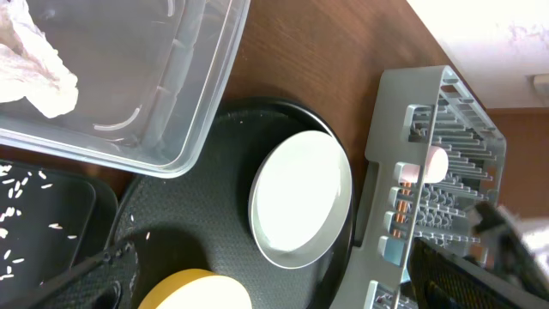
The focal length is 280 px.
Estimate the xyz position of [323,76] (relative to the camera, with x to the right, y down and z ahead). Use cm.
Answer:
(7.2, -11.5, 40.9)

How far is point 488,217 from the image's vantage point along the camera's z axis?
22.9cm

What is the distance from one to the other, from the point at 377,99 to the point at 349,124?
3.49 inches

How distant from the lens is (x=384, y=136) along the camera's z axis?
0.472 metres

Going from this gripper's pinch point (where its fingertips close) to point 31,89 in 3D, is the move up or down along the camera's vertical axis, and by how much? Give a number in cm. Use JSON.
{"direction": "up", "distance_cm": 7.3}

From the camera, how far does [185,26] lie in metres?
0.264

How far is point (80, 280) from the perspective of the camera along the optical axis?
2.69 inches

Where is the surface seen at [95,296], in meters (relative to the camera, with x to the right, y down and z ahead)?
(-0.048, 0.038, 0.074)

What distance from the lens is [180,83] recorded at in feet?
0.863

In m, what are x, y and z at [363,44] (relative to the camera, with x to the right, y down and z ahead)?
(0.147, -0.185, 0.463)

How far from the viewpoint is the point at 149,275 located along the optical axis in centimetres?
27.0

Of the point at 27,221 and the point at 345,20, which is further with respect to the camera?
the point at 345,20

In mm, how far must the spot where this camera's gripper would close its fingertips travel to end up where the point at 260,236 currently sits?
263

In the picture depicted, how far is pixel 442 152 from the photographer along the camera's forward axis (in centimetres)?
44.5

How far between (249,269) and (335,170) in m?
0.189

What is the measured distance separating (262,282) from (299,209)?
0.109 metres

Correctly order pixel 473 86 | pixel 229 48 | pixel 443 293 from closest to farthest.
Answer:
pixel 443 293, pixel 229 48, pixel 473 86

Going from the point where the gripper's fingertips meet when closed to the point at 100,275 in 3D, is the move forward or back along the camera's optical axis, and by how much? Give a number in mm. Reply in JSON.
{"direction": "back", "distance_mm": 20}

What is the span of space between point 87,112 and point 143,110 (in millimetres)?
44

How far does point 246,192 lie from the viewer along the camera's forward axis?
335 mm

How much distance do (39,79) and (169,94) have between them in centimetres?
10.6

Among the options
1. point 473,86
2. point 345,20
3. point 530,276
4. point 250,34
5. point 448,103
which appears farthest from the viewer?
point 473,86

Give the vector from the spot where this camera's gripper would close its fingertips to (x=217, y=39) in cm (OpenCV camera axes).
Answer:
(-4.1, -11.7, 10.6)

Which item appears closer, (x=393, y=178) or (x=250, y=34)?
(x=250, y=34)

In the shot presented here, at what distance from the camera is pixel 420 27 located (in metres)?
0.583

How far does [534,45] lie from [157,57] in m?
0.743

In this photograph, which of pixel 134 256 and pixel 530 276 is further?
pixel 530 276
